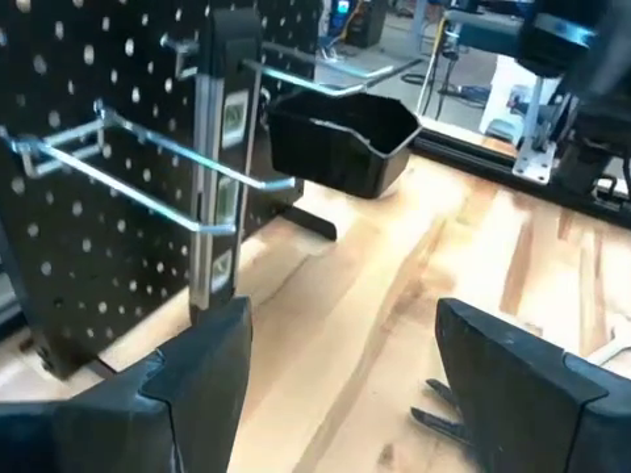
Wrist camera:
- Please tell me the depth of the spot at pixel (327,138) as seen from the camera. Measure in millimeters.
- Around 317 mm.
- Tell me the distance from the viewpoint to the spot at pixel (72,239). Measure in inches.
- Around 9 in.
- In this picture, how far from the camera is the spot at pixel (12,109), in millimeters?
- Around 184 mm.
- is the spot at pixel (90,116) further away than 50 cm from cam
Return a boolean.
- False
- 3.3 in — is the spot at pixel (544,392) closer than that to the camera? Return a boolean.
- True
